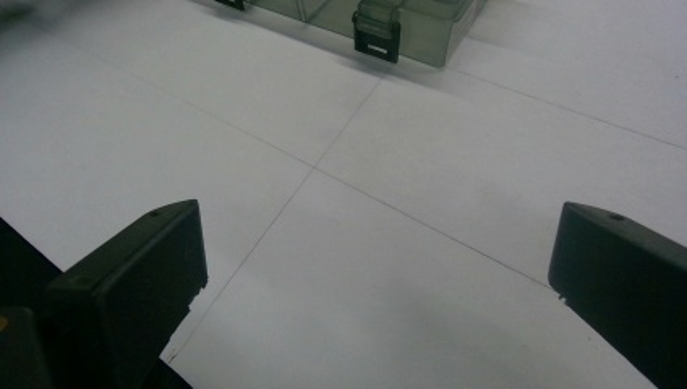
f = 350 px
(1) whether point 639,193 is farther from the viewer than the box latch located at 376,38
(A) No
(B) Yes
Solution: (A)
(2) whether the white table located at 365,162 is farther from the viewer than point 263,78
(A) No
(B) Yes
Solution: (A)
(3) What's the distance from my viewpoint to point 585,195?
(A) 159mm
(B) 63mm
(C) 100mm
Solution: (A)
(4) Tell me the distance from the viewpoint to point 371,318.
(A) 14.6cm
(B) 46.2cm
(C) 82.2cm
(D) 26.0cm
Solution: (A)
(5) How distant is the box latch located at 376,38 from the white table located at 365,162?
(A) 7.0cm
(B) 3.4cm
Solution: (A)
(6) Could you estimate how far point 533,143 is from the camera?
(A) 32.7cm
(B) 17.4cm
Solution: (B)
